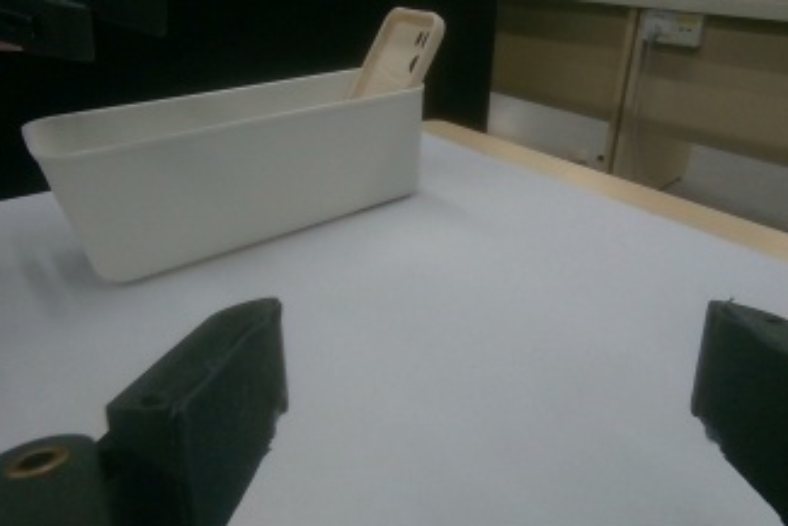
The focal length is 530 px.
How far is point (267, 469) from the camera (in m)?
0.234
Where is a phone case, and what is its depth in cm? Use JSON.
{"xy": [398, 47], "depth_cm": 46.5}
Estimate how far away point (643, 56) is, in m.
1.652
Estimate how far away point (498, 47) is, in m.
2.032
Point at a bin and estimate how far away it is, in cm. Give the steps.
Pixel: (229, 170)
Opposite edges: (62, 207), (421, 96)
Apparent size = sqrt((421 - 62)^2 + (207 - 96)^2) = 376 px
Real size: about 26.0 cm
Depth = focal length * real size / apparent size = 530 * 26.0 / 376 = 36.6 cm
